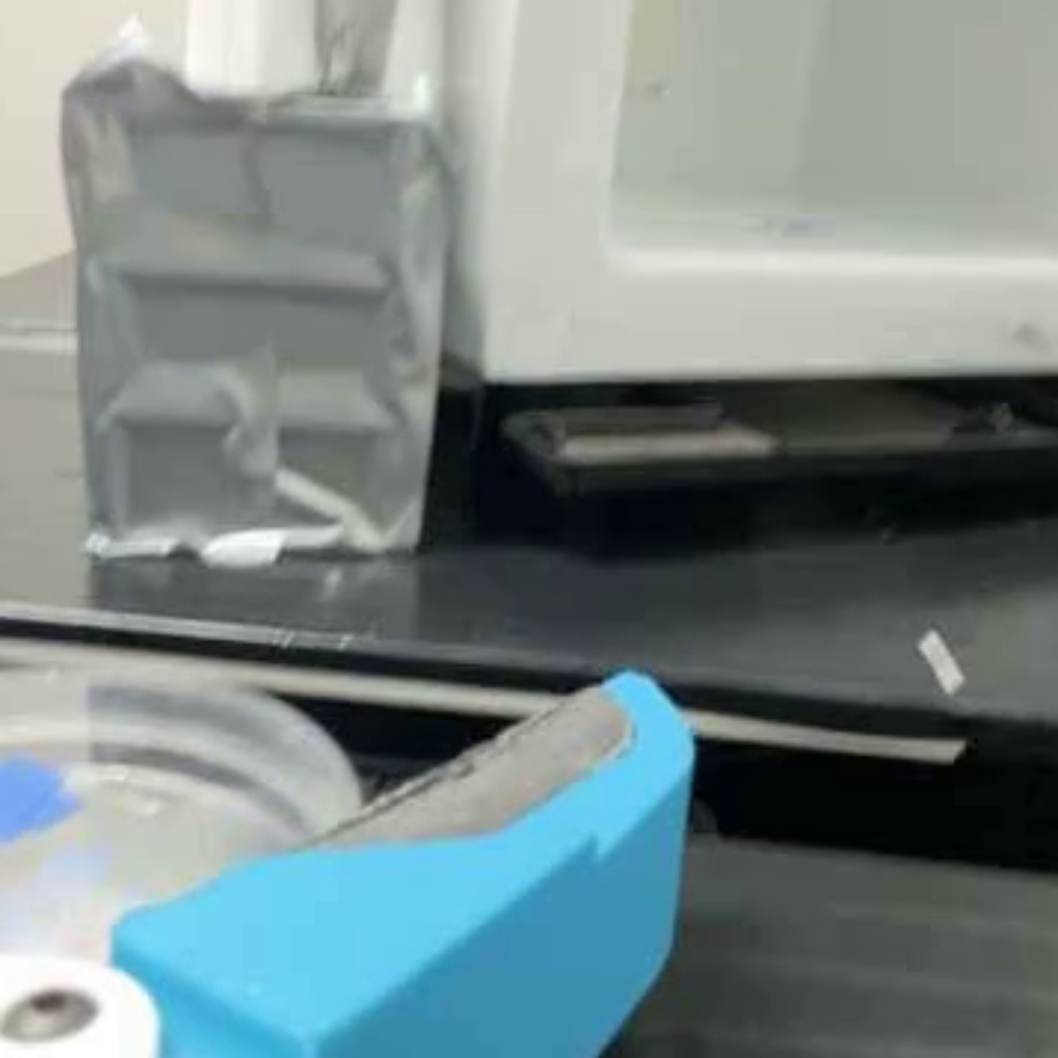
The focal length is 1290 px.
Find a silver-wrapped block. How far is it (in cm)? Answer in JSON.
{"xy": [265, 324], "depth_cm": 32.2}
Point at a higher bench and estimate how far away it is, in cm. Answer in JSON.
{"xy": [697, 603], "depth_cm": 32.7}
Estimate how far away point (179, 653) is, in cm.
29.8
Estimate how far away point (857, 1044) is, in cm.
17.3
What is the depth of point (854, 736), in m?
0.284
